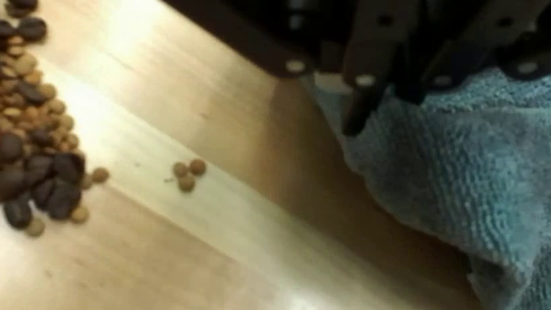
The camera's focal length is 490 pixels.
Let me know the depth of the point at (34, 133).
Around 185 millimeters.
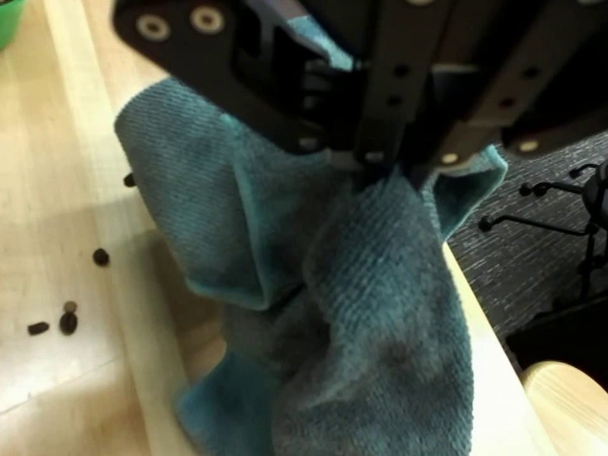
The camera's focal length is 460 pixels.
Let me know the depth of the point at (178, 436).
Around 244 millimeters.
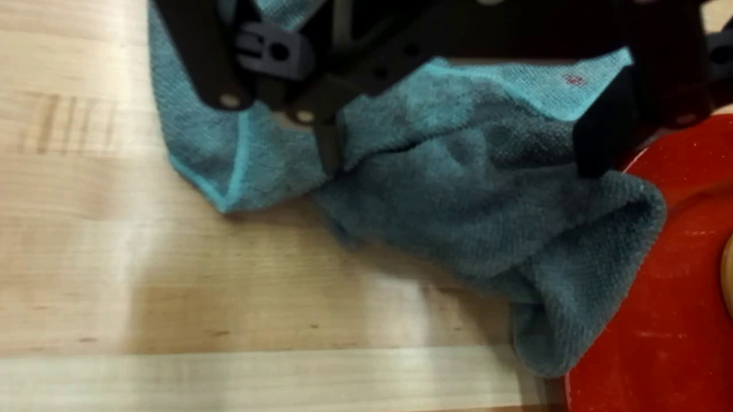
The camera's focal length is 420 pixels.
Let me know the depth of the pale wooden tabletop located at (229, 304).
Around 167 millimeters.
